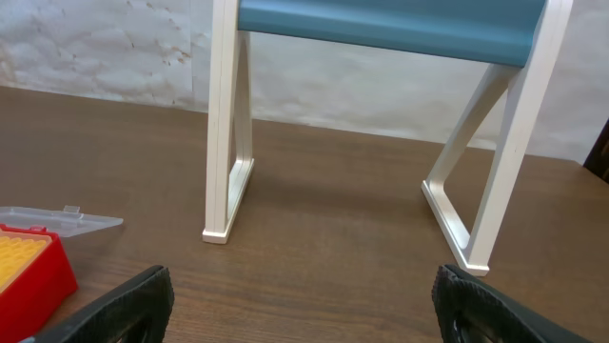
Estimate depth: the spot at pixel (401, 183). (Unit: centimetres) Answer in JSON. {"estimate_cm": 47}
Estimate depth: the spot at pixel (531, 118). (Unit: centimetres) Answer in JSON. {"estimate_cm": 28}
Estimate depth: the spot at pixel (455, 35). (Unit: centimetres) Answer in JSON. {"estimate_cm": 27}
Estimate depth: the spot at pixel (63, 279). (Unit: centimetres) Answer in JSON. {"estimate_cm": 25}
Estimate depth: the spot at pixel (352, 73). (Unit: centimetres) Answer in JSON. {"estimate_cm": 56}
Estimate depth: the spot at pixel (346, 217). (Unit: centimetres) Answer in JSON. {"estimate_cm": 39}
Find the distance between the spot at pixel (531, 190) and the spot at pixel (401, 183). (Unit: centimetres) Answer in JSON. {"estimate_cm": 23}
